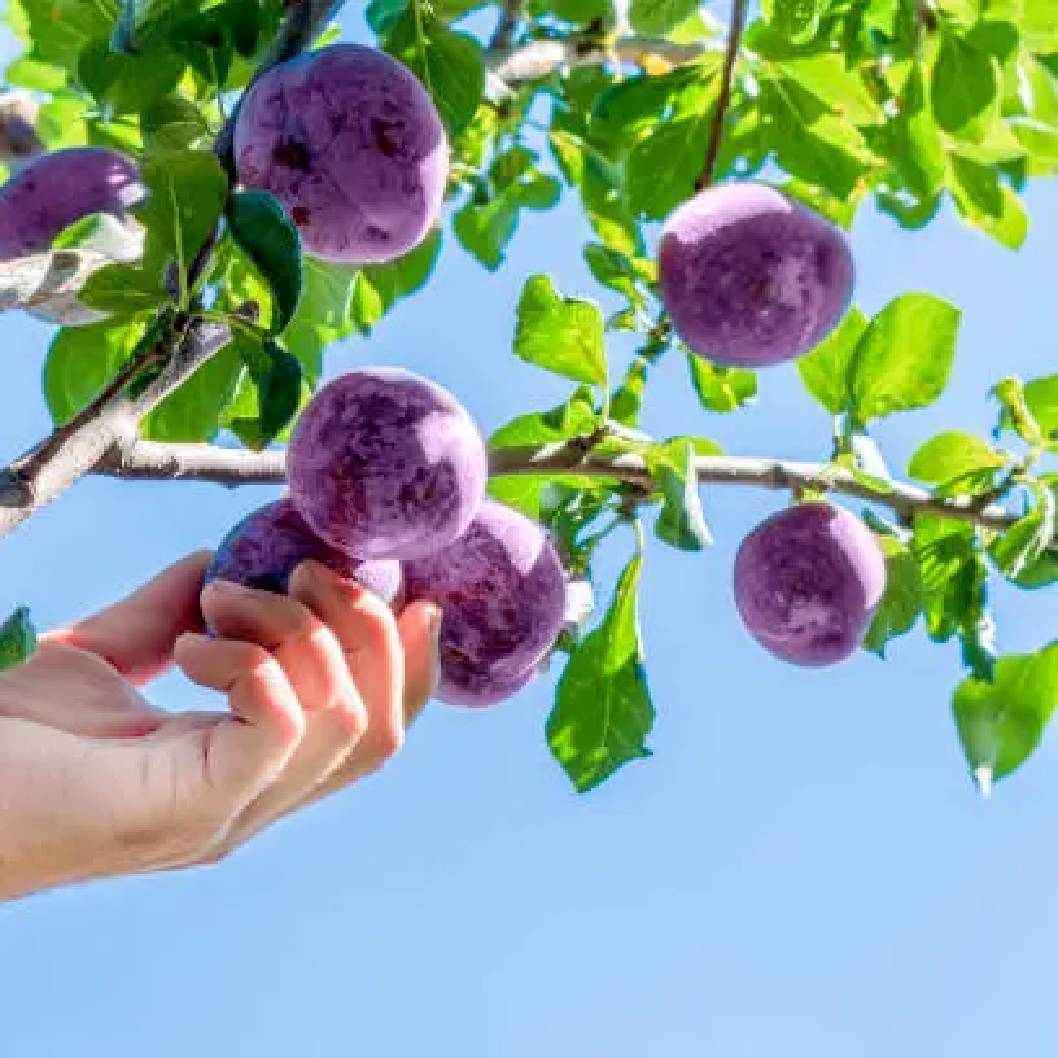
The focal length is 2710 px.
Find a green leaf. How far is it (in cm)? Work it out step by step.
Position in the image: (605, 693)
Opposite edges: (582, 792), (636, 556)
Size in the image = sqrt((636 - 582)^2 + (792 - 556)^2) = 242 px
True size ≈ 6.2 cm
Distance = focal length * true size / size in the image = 2710 * 6.2 / 242 = 69.4 cm
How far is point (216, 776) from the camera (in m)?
0.489
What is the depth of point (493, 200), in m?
0.889
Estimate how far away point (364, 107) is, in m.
0.574
